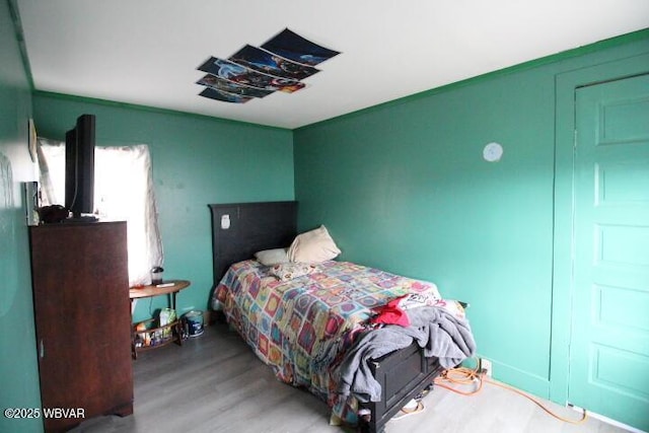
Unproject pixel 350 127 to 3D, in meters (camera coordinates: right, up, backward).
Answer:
(0.30, 1.02, -3.47)

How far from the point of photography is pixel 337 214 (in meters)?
3.68

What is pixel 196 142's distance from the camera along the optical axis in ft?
11.0

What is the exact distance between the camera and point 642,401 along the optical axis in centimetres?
180

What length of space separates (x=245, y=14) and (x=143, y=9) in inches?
19.4

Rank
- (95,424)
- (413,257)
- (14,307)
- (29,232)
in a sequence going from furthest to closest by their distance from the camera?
(413,257) → (95,424) → (29,232) → (14,307)

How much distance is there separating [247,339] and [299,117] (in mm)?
2485

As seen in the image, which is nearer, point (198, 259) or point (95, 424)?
point (95, 424)

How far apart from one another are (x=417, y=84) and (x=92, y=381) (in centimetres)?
318

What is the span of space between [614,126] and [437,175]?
116 cm

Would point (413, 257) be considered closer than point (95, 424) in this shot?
No

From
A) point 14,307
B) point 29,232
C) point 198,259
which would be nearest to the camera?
point 14,307

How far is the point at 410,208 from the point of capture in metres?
2.91

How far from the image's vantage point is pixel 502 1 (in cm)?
148

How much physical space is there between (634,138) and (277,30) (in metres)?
2.18

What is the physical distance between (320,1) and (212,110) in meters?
2.11

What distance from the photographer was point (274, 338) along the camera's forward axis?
256 centimetres

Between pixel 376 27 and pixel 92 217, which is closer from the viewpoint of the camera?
pixel 376 27

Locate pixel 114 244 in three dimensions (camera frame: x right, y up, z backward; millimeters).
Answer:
(-1367, -184, -1971)

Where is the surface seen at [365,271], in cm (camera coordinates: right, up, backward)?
(42, -56, -311)

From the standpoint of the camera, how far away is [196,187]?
3377 millimetres

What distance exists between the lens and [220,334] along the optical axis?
3.27 meters

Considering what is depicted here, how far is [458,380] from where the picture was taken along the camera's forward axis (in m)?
2.37
